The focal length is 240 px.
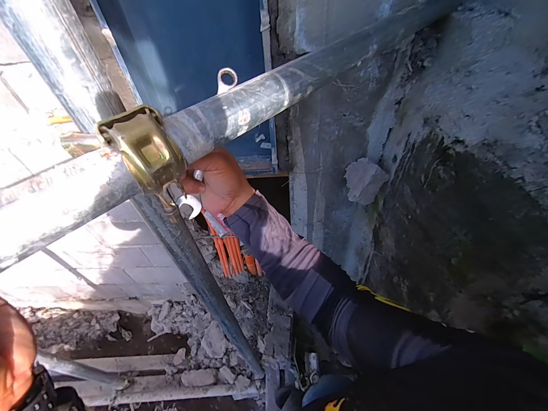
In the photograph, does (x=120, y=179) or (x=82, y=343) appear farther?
(x=82, y=343)

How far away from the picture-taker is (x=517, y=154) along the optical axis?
362 millimetres

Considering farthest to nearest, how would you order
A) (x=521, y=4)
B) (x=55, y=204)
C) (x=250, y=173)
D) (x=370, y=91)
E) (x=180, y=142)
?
(x=250, y=173) → (x=370, y=91) → (x=521, y=4) → (x=180, y=142) → (x=55, y=204)

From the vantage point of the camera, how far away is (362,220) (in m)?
0.98

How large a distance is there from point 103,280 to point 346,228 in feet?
4.74

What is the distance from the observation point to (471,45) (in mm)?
476

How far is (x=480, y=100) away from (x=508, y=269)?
0.31 m

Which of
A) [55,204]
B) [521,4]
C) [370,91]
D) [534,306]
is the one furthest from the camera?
[370,91]

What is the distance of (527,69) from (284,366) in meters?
1.34

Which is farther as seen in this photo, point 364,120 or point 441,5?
point 364,120

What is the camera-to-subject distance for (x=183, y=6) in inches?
24.70

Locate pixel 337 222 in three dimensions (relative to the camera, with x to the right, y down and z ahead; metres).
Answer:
(0.283, 0.074, 1.042)

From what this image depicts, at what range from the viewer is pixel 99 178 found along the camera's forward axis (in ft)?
0.58

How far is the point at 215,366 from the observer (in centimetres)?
130.2

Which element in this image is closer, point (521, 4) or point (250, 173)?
point (521, 4)

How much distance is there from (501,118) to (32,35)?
0.61m

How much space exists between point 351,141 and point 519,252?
19.92 inches

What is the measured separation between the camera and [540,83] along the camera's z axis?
1.275 feet

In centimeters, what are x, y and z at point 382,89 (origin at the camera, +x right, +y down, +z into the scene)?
(28.8, -30.7, 62.3)

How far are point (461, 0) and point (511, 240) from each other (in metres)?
0.54

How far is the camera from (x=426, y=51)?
22.77 inches

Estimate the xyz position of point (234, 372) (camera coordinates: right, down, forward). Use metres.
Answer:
(-0.212, 0.888, 1.254)

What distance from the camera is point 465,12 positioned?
0.50 metres
